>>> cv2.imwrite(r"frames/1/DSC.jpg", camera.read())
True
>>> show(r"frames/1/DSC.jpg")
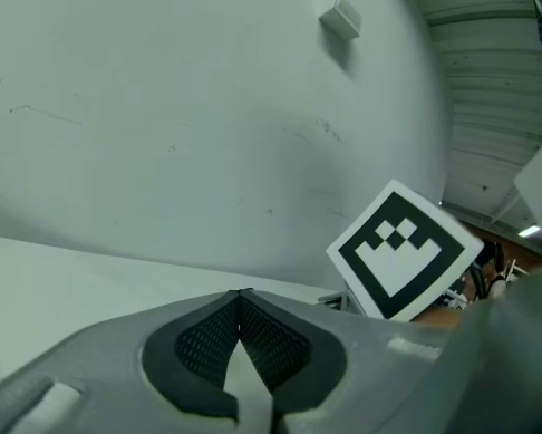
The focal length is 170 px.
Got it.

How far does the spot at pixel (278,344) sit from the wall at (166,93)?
approximately 10.9 inches
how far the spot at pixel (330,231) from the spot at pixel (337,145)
approximately 7.9 inches
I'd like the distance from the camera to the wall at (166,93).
approximately 6.3 inches
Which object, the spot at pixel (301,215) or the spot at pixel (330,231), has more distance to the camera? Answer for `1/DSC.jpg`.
the spot at pixel (330,231)
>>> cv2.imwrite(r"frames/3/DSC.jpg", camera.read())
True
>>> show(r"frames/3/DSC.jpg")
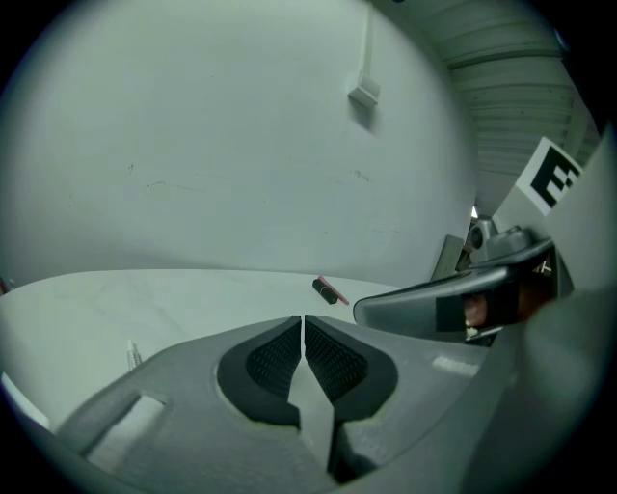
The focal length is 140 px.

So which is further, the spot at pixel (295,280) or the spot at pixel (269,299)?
the spot at pixel (295,280)
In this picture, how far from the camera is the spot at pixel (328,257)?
approximately 17.1 inches
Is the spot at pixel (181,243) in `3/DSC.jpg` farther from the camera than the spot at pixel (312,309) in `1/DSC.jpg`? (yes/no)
yes
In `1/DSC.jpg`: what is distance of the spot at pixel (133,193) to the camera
approximately 7.0 inches
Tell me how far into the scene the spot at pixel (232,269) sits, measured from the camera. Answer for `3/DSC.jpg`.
approximately 13.1 inches
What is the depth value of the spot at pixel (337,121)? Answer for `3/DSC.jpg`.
approximately 12.6 inches
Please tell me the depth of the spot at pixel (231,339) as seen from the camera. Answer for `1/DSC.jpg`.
approximately 3.7 inches
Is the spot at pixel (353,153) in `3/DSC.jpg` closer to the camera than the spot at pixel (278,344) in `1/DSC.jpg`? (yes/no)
no
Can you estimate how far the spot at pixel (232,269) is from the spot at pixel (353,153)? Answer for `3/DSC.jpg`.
approximately 17.8 inches
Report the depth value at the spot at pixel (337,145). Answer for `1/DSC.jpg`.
approximately 13.3 inches
